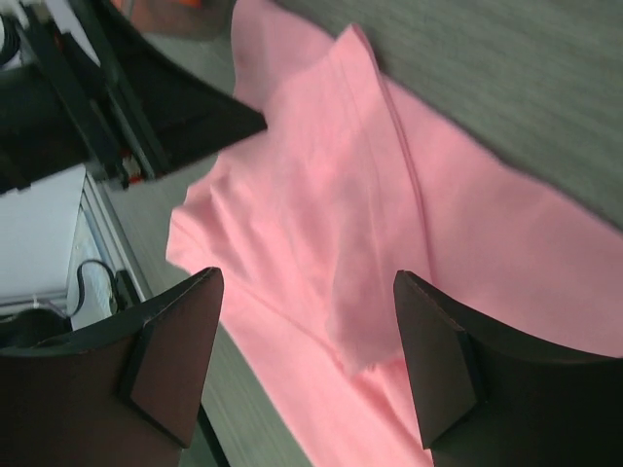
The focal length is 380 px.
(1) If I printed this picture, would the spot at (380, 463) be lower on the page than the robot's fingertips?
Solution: yes
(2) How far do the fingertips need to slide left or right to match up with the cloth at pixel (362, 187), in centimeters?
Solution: right: 2.8
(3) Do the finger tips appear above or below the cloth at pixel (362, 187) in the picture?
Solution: below
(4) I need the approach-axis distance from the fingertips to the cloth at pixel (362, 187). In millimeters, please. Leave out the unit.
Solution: 61
